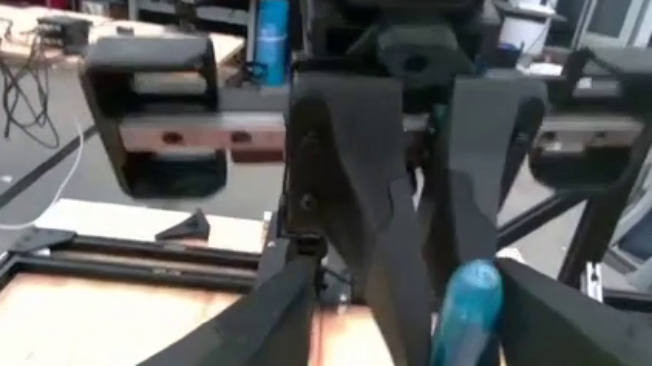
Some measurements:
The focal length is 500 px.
Q1. Please report the distance between the lens and the surface at [133, 345]. I need it in centimetres. Just the number.
A1. 57.4

Q2. Please report the distance between the lens and the surface at [368, 176]. I need it in centimetres. Just the number.
A2. 12.7

Q3. Please report the distance between the lens and the surface at [490, 149]. I need it in centimetres. Just the number.
A3. 13.3

Q4. Please report the distance between the lens and the surface at [84, 365]. I need it in centimetres. Just the number.
A4. 54.2

Q5. Please report the distance between the lens and the surface at [34, 173]. I need it in centimetres. Just the number.
A5. 266.1

Q6. Please report the distance between the lens and the surface at [20, 99]. I need it in centimetres. Just the number.
A6. 224.2

Q7. From this vantage point, how far off is the surface at [567, 207] (centimetres)? Just the number.
A7. 59.8

Q8. How far do you reckon the surface at [20, 99] is from the surface at [133, 345] (centimetres)? Just the number.
A8. 206.3

